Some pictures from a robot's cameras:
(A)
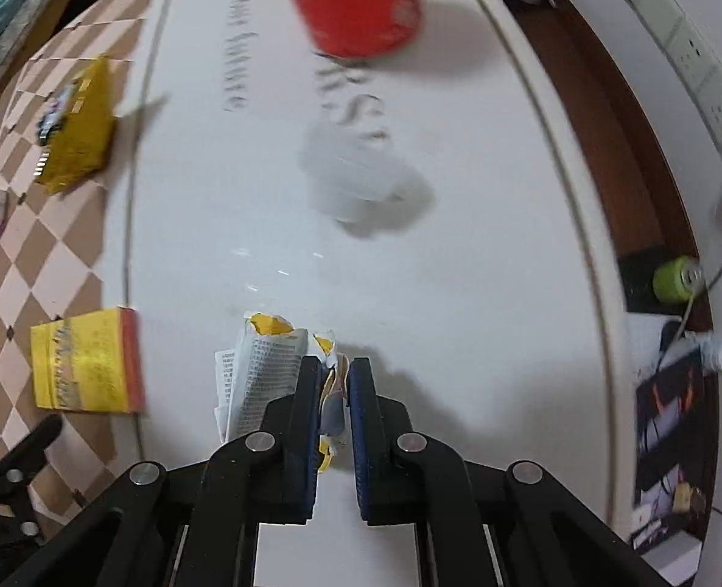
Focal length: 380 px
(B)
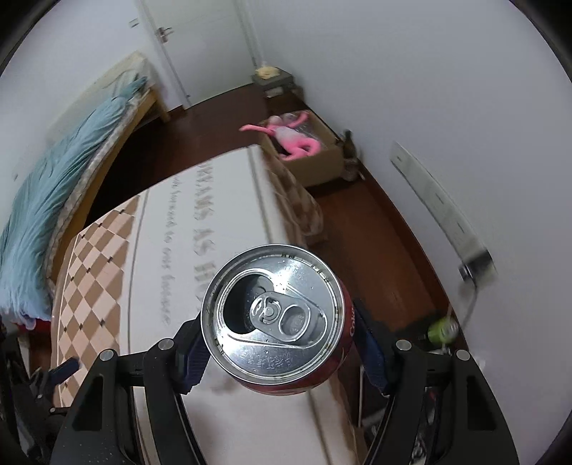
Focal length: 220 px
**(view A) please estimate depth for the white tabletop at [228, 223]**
Approx. 172 mm.

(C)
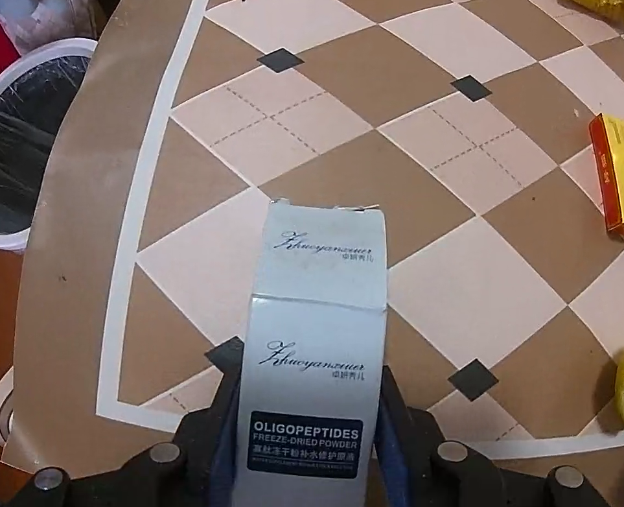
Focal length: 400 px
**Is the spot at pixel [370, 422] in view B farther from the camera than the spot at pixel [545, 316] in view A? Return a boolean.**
True

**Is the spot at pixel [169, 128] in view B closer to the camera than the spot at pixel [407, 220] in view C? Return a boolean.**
False

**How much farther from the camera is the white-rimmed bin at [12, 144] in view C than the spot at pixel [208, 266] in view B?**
151 mm.

